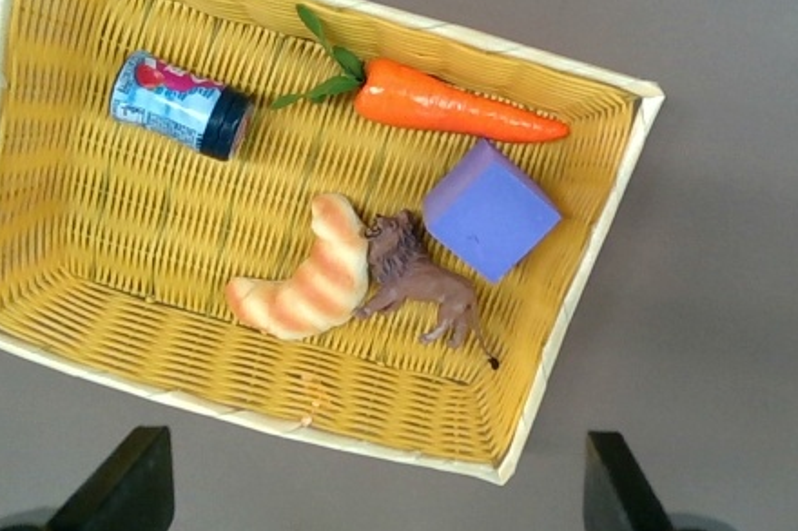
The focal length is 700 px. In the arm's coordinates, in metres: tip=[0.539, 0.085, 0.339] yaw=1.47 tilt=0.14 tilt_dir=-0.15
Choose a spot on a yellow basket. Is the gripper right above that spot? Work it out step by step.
Yellow basket: pixel (0, 135)
Where the gripper would land: (415, 156)
Error right in the image ≈ -0.253 m
Error up in the image ≈ 0.029 m
Image right, in the arm's axes = (cos(yaw), sin(yaw)) = (cos(1.47), sin(1.47)) = (0.101, 0.995)
Image up, in the arm's axes = (-sin(yaw), cos(yaw)) = (-0.995, 0.101)
Move = error right × image right + error up × image up = -0.253 × (0.101, 0.995) + 0.029 × (-0.995, 0.101) = (-0.054, -0.249) m
Goal = tip + move = (0.539, 0.085) + (-0.054, -0.249) = (0.485, -0.164) m
Length of the move = √((-0.054)² + (-0.249)²) = 0.255 m
Lined up (within 0.02 m)? 0.255 ≥ 0.02, so no
